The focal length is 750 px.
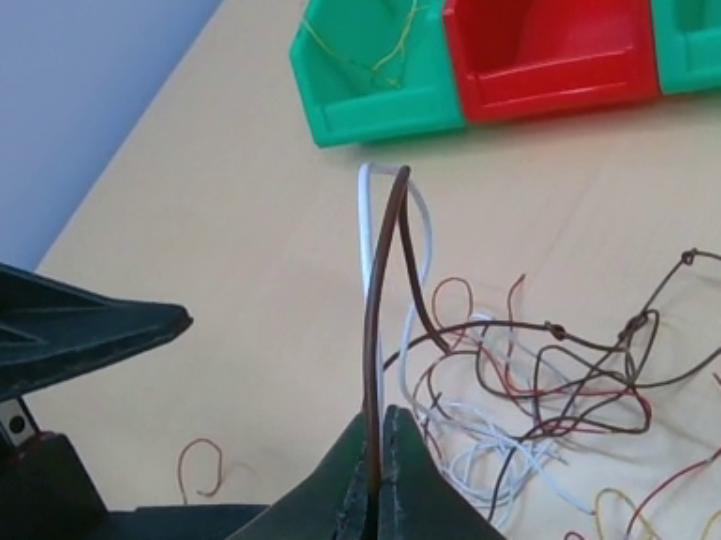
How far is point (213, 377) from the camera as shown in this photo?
522 mm

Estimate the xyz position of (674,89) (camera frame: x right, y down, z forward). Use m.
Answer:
(0.166, -0.096, 0.388)

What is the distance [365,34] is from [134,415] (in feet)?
1.079

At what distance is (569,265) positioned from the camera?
404mm

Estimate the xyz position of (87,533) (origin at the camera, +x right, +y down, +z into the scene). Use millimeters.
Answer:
(-100, 97, 271)

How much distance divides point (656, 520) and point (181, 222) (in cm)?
45.6

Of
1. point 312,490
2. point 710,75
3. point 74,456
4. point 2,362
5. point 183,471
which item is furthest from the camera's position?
point 183,471

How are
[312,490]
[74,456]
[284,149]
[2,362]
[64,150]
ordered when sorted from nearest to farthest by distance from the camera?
[312,490]
[2,362]
[74,456]
[284,149]
[64,150]

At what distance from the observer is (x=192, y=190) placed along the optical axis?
65.4 centimetres

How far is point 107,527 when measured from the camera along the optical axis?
26.8cm

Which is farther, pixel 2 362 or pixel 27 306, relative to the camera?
pixel 27 306

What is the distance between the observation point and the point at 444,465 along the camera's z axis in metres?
0.386

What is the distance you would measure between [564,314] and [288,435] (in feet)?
0.609

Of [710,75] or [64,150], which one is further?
[64,150]

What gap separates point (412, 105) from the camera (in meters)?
0.484

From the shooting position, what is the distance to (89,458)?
557 millimetres

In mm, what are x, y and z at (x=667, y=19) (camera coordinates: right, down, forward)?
(157, -128, 377)

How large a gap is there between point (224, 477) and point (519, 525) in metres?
0.205

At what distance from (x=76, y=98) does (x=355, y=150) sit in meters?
0.373

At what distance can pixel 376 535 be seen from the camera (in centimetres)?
8.4

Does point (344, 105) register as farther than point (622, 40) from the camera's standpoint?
Yes

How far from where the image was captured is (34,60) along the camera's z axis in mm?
750

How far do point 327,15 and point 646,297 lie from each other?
304mm
